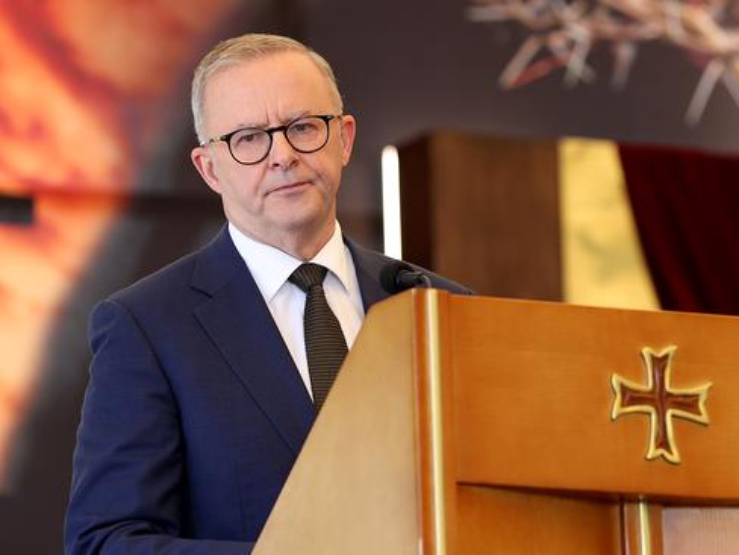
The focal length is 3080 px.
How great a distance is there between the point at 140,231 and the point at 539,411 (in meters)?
8.75

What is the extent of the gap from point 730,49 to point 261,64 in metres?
8.95

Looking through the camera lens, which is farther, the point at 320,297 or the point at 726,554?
the point at 320,297

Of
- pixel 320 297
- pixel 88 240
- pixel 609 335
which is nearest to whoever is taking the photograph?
pixel 609 335

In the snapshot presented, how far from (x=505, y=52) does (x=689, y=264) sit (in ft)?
3.91

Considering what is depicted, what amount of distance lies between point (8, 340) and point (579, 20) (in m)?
3.27

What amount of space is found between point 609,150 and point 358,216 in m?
1.20

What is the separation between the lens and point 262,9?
12.4 m

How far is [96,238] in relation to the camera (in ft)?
38.4

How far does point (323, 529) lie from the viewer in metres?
3.27

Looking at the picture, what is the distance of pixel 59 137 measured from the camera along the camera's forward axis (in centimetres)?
1180

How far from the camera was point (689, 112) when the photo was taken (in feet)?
44.1

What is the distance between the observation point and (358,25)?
1251 cm

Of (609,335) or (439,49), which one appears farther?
(439,49)

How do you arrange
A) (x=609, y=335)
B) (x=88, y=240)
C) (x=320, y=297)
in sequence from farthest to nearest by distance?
(x=88, y=240) > (x=320, y=297) > (x=609, y=335)

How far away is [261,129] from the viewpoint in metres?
4.81

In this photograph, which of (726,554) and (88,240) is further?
(88,240)

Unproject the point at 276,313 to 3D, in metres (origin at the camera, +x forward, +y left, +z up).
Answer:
(4.80, 0.15, -0.06)

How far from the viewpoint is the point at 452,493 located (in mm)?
3040

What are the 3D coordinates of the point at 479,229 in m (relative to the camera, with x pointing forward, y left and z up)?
(12.23, -0.44, 0.19)

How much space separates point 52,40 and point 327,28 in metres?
1.18

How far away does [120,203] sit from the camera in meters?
11.8

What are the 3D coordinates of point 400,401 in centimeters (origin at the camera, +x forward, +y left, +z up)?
(309, -3, -12)
